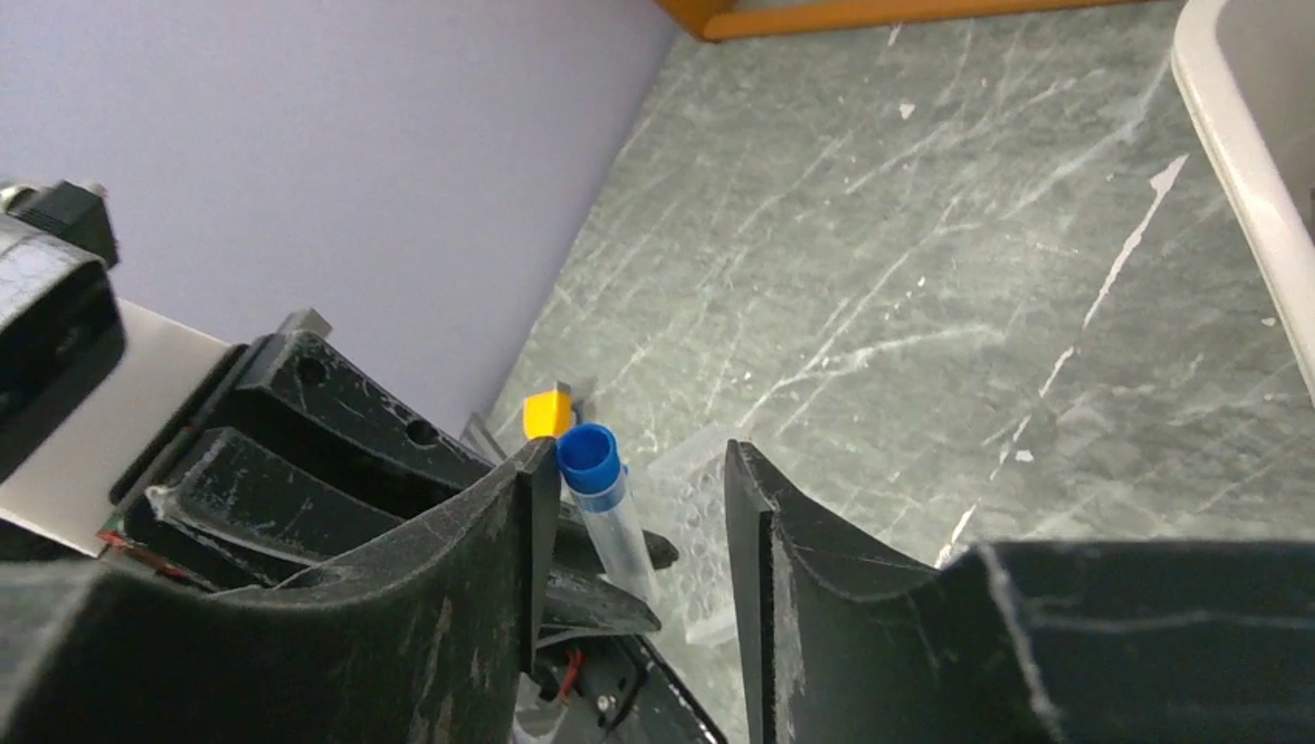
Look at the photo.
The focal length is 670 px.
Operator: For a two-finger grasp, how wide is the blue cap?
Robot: 1.3 centimetres
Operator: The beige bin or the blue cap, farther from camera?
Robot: The beige bin
